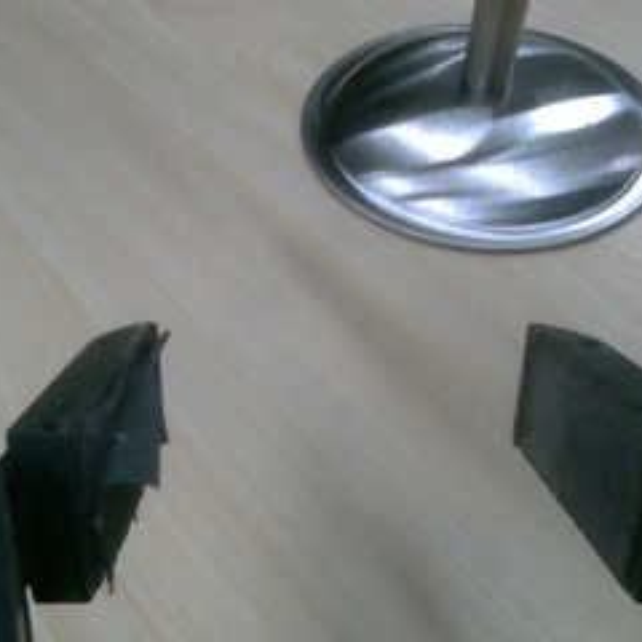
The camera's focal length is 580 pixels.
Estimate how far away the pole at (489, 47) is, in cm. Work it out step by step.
True span ≈ 1.7 cm
Endpoints: (470, 44), (515, 51)
Span in the image = √((515 − 470)² + (51 − 44)²) = 46 px
Distance = focal length × true span ÷ span in the image = 580 × 1.7 ÷ 46 = 21.4 cm
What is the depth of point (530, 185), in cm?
21.5
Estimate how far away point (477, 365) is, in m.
0.179
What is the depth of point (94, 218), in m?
0.227
